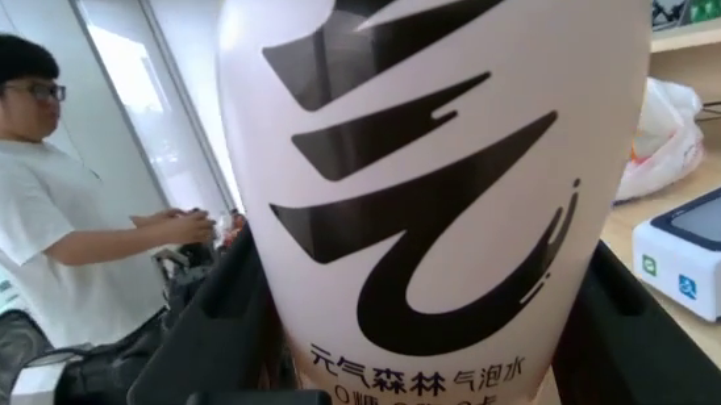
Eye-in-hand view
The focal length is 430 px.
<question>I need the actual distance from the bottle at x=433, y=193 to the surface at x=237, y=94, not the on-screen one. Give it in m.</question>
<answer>~0.031m</answer>
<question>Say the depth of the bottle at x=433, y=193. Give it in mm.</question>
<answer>I'd estimate 58mm.</answer>
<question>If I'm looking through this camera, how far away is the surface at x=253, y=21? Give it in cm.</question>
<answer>I'd estimate 5.6cm.</answer>
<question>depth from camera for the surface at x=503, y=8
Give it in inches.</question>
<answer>Depth: 1.9in.</answer>
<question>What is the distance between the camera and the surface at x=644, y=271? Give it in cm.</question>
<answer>The depth is 39.0cm.</answer>
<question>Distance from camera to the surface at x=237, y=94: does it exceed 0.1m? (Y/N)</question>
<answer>N.</answer>
